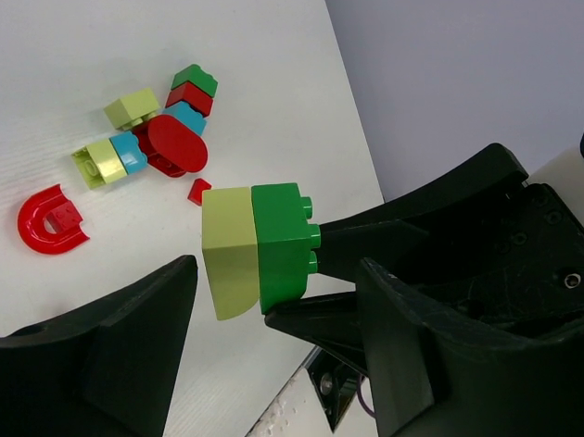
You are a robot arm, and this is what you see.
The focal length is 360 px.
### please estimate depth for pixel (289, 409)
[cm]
44.6cm

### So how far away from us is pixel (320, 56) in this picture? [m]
0.567m

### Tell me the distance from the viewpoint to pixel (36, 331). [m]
0.072m

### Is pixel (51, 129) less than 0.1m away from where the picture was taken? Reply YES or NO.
NO

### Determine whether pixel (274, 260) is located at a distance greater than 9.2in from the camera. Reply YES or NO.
NO

